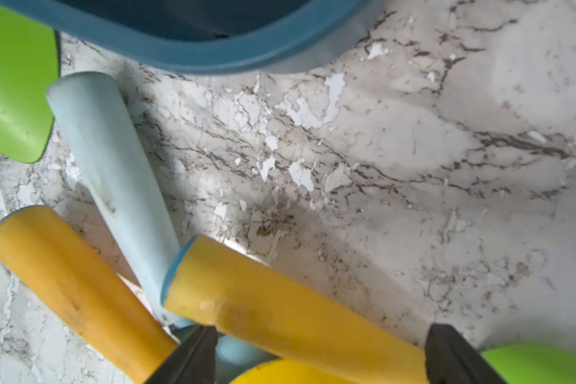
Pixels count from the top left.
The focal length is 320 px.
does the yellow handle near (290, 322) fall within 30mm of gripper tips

yes

